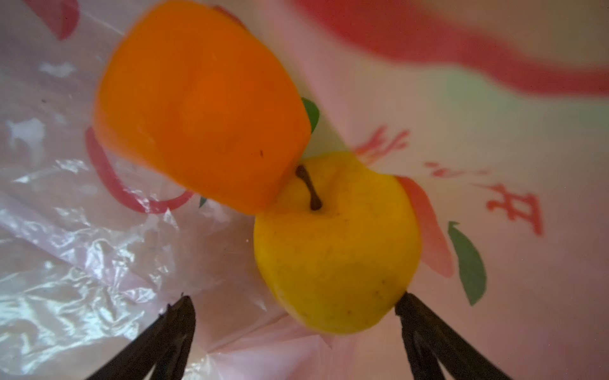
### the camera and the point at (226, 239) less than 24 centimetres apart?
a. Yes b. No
a.

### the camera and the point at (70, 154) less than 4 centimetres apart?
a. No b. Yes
a.

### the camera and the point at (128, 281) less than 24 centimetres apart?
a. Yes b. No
a.

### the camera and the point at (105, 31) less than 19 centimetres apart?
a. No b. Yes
b.

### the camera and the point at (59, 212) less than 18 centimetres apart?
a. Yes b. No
a.

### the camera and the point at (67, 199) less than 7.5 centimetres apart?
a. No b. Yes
a.

